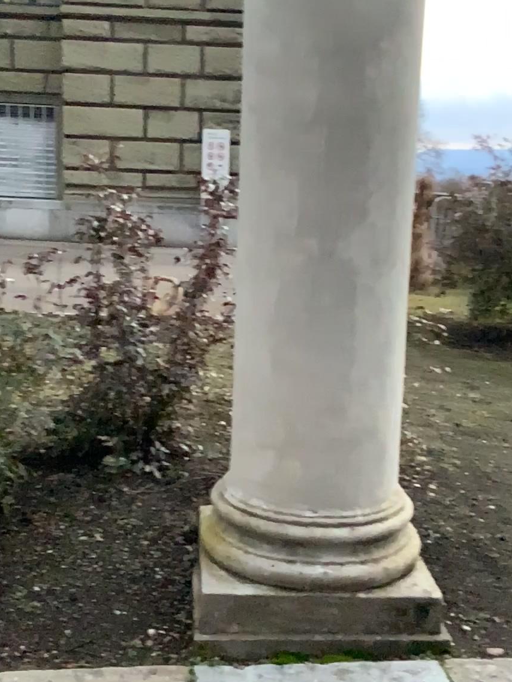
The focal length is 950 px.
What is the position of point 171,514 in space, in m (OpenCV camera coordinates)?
(-0.32, 0.65, 3.58)

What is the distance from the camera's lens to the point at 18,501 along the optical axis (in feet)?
11.8

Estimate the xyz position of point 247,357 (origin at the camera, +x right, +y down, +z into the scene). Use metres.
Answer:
(-0.02, 0.05, 2.81)

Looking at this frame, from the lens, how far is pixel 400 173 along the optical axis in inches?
108

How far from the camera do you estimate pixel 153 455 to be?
3969 mm

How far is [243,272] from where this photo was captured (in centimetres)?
276

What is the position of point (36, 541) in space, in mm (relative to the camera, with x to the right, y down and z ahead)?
(-767, 702, 3331)

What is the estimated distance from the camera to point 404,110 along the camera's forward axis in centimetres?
273

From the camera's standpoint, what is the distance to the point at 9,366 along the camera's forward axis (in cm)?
311

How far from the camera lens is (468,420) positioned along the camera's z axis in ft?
15.9

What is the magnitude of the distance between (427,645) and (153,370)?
1.68 metres

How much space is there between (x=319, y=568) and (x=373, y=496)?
276 mm

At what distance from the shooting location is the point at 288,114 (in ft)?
8.67

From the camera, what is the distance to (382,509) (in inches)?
115
